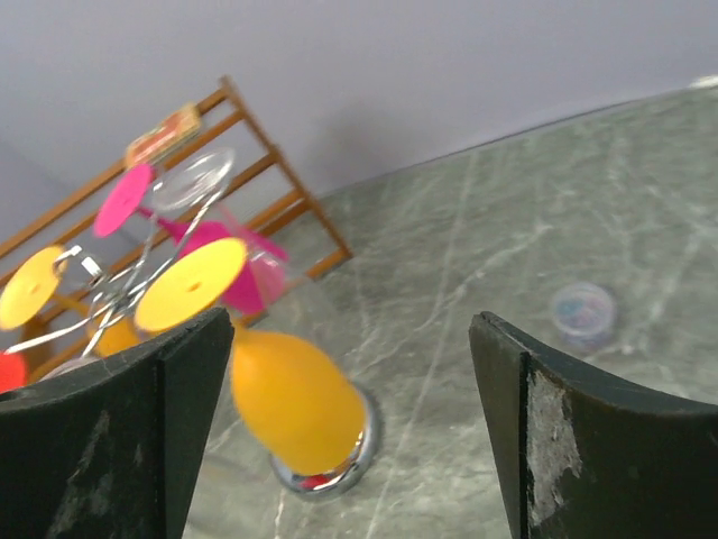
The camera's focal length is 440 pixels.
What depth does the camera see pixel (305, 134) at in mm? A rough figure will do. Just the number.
772
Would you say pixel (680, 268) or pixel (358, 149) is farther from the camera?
pixel (358, 149)
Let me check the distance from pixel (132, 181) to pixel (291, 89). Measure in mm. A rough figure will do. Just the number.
393
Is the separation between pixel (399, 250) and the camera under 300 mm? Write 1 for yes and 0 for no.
0
